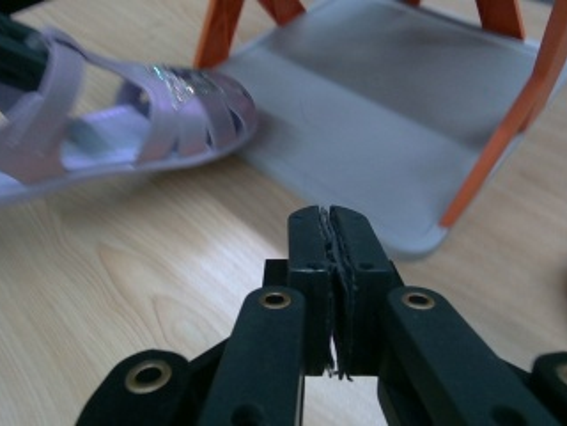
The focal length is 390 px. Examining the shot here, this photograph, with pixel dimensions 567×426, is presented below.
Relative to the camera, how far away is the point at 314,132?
0.932ft

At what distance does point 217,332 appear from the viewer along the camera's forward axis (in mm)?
208

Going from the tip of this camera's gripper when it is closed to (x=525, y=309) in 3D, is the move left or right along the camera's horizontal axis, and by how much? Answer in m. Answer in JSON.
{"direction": "right", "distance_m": 0.120}

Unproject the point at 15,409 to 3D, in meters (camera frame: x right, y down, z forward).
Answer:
(-0.133, 0.097, 0.193)

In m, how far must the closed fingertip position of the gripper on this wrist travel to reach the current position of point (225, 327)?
0.120

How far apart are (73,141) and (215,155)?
8.0cm

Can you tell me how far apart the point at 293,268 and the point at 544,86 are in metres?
0.193

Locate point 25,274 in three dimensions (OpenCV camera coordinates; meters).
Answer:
(-0.159, 0.038, 0.239)

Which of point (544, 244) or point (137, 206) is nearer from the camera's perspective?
point (544, 244)

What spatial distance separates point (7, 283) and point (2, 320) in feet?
0.081

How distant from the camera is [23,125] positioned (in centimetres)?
17.9

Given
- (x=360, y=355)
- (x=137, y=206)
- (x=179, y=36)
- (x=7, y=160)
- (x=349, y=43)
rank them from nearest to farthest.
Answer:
(x=360, y=355)
(x=7, y=160)
(x=137, y=206)
(x=349, y=43)
(x=179, y=36)

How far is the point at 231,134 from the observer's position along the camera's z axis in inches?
9.76

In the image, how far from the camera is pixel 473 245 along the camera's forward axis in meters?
0.231

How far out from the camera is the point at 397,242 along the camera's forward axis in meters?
0.223

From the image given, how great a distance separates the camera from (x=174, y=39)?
0.389 metres

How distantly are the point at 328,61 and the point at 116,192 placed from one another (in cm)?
20.8

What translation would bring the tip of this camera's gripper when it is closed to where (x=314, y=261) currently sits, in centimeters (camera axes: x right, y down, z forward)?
(-0.5, 0.4, -3.2)

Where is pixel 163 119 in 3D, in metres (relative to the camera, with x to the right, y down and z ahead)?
(-0.068, -0.053, 0.220)

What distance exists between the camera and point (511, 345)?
19.5 cm

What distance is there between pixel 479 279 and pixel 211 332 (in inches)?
6.04

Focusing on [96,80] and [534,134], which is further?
[96,80]

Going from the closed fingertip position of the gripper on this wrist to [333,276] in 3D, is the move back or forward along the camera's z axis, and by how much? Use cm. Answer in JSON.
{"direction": "back", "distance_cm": 2.7}

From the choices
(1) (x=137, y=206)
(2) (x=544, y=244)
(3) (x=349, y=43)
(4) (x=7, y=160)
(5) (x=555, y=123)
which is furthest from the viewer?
(3) (x=349, y=43)

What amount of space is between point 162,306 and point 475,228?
19.5 centimetres

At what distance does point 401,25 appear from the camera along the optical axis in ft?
1.198

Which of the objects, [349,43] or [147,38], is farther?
[147,38]
